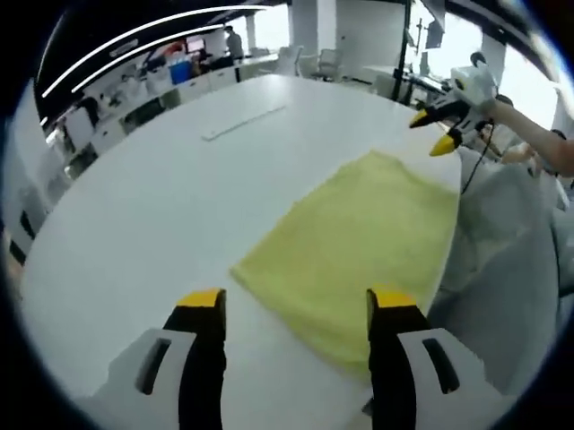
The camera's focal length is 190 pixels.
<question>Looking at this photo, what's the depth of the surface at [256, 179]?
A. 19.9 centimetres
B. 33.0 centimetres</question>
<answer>B</answer>
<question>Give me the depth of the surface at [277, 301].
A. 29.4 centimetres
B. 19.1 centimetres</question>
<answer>B</answer>
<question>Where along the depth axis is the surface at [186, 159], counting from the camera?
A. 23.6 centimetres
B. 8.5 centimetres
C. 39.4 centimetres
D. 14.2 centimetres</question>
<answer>C</answer>
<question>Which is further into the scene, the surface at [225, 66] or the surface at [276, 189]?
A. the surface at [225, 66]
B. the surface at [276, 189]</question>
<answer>A</answer>
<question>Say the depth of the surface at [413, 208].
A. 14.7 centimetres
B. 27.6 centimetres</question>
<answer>B</answer>
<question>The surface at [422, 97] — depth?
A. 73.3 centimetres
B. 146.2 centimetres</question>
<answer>B</answer>
